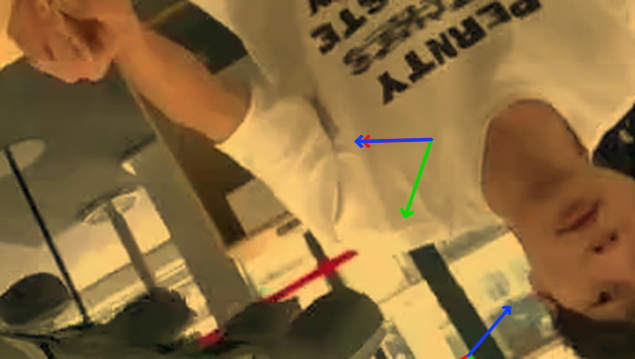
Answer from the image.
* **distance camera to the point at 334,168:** 92.5 centimetres.
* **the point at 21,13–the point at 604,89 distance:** 62.6 centimetres.
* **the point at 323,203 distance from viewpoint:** 93.1 centimetres.
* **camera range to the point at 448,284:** 492.4 centimetres.
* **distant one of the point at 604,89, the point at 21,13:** The point at 604,89.
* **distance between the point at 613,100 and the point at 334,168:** 30.4 centimetres.
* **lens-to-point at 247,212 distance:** 255.3 centimetres.
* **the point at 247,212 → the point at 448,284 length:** 260.1 centimetres.
